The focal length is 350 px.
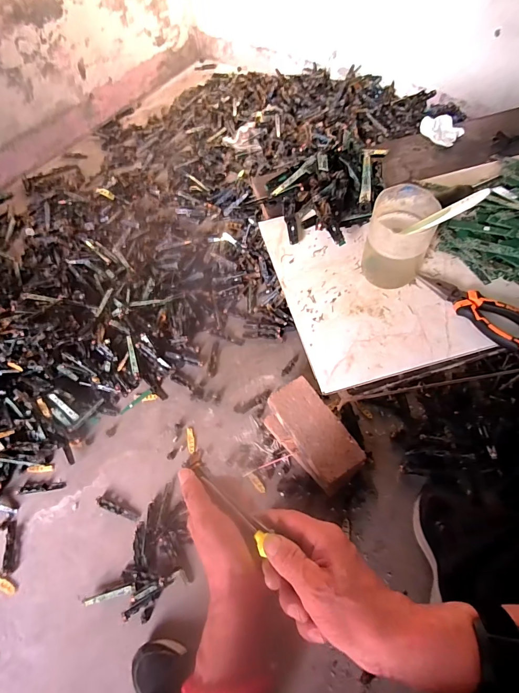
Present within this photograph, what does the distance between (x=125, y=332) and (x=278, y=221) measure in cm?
55.2

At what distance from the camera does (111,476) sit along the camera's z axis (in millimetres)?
811

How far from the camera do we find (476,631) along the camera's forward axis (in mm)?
232

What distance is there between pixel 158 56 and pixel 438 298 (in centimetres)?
159.1

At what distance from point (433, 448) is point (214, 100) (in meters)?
1.416

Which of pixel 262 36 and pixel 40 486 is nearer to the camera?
pixel 40 486

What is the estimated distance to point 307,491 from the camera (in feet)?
2.458

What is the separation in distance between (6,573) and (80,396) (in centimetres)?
38.1

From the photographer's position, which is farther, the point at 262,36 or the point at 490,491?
the point at 262,36

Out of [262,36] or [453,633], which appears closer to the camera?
[453,633]

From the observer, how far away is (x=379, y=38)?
1.148m

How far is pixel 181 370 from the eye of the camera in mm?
918

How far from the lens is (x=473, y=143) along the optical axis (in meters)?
0.596

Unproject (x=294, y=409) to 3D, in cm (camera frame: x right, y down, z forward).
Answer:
(7.6, 13.5, 75.7)

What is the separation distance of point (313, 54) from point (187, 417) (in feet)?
4.506

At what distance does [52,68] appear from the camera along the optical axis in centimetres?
117.2

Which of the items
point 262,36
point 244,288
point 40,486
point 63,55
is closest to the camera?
point 40,486

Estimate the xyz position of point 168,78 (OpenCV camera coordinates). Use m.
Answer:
(-0.387, -1.137, 1.500)

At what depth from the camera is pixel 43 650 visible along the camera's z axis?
66.0cm

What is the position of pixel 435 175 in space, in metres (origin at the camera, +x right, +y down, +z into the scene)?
(0.288, -0.279, 0.578)

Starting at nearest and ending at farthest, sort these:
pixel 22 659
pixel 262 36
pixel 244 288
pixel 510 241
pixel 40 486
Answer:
1. pixel 510 241
2. pixel 22 659
3. pixel 40 486
4. pixel 244 288
5. pixel 262 36

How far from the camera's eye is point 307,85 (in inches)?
51.52

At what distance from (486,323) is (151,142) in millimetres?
1342
